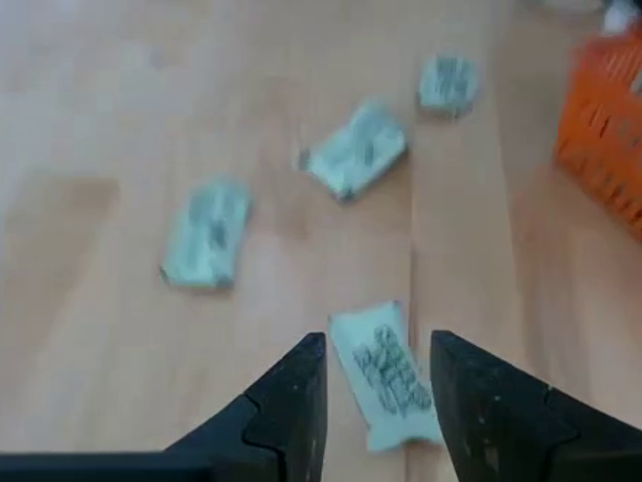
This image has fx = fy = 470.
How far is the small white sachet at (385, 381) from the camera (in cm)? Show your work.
Actual span ≈ 5.2 cm
Edges: (362, 311), (406, 441)
Span in pixels = √((406 − 362)² + (441 − 311)²) = 137 px
Depth = focal length × actual span ÷ span in pixels = 470 × 5.2 ÷ 137 = 17.8 cm
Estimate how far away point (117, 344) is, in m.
0.180
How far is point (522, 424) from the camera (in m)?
0.064
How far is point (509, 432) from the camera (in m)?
0.068
